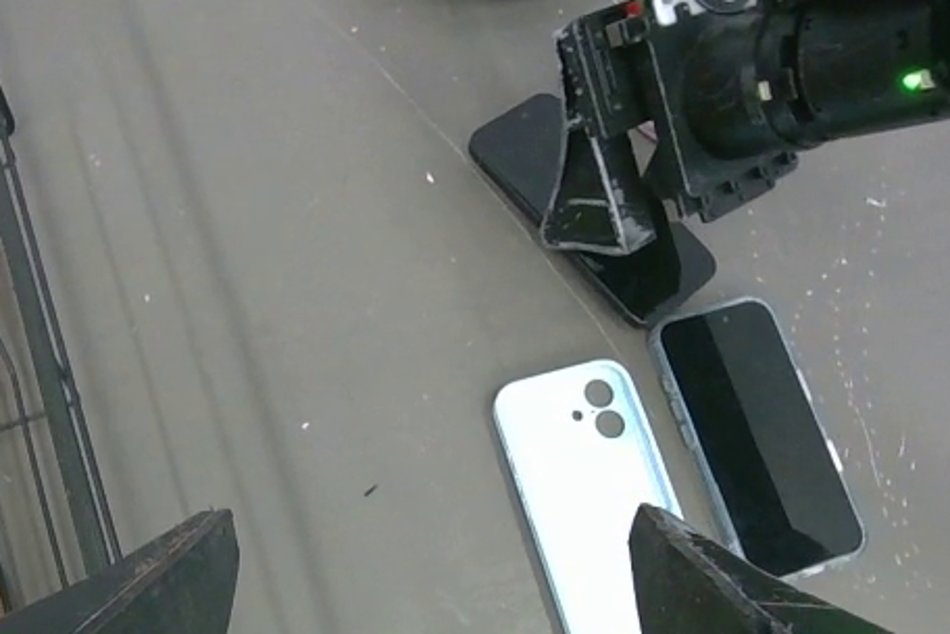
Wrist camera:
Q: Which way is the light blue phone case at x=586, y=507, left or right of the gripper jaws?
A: Confirmed: right.
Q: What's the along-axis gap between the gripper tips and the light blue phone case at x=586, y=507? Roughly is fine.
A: Estimated 16 centimeters.
